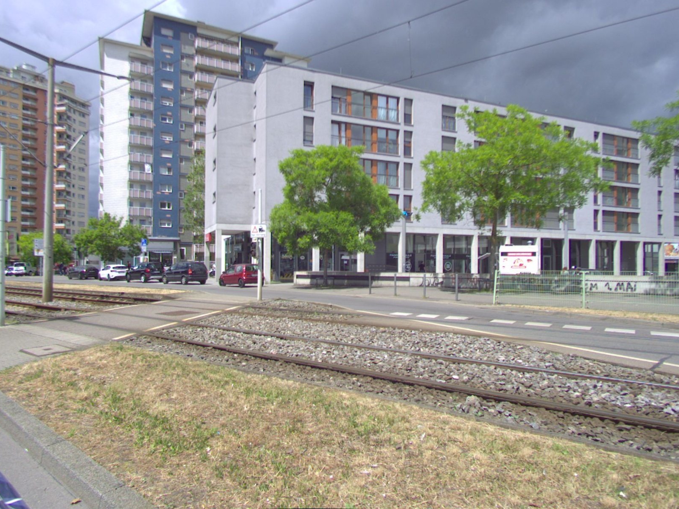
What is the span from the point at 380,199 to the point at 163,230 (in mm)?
52495

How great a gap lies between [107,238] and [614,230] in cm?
5572

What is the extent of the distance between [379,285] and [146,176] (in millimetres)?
54961

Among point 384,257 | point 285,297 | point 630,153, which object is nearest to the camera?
point 285,297

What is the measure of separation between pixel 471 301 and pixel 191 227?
169 ft

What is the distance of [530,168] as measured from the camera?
18589mm

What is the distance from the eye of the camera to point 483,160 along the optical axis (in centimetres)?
1570

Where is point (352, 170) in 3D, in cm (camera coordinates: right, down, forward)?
(66, -437, 2279)

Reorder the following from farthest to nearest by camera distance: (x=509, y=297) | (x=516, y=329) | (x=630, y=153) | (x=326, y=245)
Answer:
1. (x=630, y=153)
2. (x=326, y=245)
3. (x=509, y=297)
4. (x=516, y=329)

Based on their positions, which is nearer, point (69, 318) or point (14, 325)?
point (14, 325)

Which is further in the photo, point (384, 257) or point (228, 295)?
point (384, 257)

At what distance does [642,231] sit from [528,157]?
44164 millimetres

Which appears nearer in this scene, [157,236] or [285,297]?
[285,297]

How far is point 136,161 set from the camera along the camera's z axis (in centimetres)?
6478

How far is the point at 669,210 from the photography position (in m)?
53.1

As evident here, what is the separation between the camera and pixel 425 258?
46502mm

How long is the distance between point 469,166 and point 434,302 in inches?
202

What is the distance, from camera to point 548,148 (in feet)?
49.1

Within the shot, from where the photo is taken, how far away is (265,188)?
32.0 m

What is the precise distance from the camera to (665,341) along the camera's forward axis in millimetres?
7500

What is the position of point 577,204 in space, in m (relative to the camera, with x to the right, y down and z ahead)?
(10.19, -2.08, 18.85)

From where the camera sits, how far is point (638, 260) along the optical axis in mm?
50884

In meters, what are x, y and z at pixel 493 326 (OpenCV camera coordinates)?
(3.22, 1.47, 9.11)
